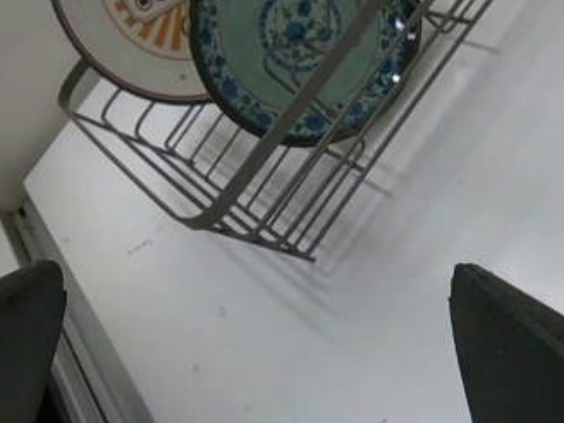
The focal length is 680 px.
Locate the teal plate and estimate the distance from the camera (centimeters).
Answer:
(300,18), 41.5 centimeters

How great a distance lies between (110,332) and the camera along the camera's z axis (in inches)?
20.63

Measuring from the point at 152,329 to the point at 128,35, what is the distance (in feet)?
0.71

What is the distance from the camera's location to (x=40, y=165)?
742 mm

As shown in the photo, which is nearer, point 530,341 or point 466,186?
point 530,341

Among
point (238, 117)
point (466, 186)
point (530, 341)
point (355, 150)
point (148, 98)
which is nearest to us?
point (530, 341)

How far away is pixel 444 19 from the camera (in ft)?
1.34

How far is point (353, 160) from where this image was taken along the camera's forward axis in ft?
1.45

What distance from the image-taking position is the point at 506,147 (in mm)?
372

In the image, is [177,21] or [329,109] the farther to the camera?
[177,21]

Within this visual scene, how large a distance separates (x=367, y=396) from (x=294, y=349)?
60 mm

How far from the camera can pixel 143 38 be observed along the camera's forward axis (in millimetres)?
495

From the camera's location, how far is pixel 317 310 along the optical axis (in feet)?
1.33

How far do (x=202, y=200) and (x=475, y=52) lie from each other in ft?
0.76

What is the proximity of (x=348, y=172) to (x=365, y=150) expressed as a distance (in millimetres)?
19

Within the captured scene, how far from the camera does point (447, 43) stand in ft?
1.43

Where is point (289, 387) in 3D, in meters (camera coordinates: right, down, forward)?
(0.004, 0.101, 0.393)

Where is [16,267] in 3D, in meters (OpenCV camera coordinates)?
(-0.257, 0.054, 0.654)
